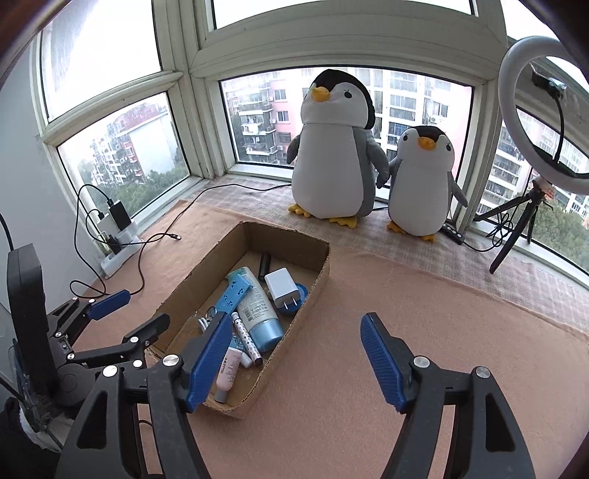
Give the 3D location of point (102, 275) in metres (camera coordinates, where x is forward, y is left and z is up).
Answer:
(0.403, 0.465, -0.047)

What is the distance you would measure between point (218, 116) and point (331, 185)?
1.409 feet

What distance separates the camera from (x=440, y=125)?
334mm

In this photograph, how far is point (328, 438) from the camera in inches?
7.76

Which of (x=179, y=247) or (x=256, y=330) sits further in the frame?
(x=179, y=247)

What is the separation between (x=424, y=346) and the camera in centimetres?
26.0

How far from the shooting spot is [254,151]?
0.637 metres

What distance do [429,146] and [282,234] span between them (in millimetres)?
283

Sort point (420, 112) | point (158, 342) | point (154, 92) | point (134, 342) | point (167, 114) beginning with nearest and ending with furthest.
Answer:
point (134, 342), point (158, 342), point (420, 112), point (154, 92), point (167, 114)

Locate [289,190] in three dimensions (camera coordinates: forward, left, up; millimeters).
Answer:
(572, 17, 169)

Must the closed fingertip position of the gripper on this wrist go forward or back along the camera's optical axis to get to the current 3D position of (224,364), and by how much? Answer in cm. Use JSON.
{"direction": "forward", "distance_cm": 10.9}

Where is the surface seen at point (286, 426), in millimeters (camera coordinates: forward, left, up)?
(213, 11, -199)

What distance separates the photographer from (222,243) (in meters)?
0.353

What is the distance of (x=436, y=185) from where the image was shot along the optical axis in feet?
1.061

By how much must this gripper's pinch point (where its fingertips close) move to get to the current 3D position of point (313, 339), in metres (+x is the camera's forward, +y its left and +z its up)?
(0.162, -0.022, -0.076)

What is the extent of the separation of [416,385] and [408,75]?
0.491m

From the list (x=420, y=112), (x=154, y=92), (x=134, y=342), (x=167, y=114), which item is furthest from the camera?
(x=167, y=114)

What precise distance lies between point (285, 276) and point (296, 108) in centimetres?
42.2

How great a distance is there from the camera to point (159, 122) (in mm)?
491

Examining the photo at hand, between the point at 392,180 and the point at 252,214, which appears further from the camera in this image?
the point at 252,214

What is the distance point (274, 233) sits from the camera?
1.205ft

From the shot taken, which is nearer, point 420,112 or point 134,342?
point 134,342

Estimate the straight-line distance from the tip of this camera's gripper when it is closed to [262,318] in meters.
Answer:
0.165

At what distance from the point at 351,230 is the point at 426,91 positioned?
334 millimetres

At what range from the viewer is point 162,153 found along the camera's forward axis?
54.6cm

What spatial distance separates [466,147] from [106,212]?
0.820 metres

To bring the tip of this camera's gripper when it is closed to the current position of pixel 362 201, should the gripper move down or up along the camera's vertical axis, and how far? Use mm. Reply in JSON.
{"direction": "up", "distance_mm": 141}
